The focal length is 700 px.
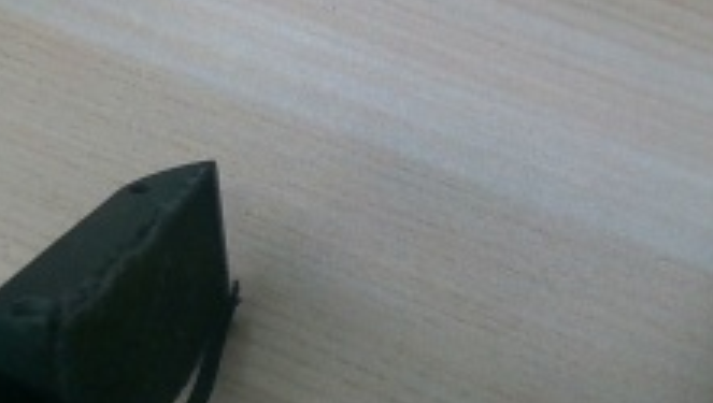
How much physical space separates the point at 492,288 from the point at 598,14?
0.184ft

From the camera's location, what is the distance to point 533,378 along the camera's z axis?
97mm

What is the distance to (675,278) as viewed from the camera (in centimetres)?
10.0

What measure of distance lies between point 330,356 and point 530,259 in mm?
32

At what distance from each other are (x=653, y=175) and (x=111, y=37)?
0.321 ft

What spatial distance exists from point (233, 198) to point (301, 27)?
35 millimetres

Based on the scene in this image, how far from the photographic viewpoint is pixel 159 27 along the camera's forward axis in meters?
0.131

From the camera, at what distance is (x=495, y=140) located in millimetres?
113

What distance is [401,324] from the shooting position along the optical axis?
0.103 meters

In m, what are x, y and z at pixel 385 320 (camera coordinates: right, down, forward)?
(0.005, 0.017, 0.103)

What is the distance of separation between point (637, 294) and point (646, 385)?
13 millimetres

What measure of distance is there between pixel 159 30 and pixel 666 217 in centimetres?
9.4

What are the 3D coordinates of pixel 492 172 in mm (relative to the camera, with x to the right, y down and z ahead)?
(22, -5, 111)

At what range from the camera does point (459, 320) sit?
0.102 m

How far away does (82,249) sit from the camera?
69 mm

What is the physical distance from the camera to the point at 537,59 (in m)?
0.119

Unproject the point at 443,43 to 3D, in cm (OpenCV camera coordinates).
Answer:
(1.6, -2.8, 12.3)

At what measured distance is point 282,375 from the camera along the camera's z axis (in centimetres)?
10.2

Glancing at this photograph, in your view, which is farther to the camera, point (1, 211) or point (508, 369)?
point (1, 211)

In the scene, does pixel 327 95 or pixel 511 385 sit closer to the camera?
pixel 511 385
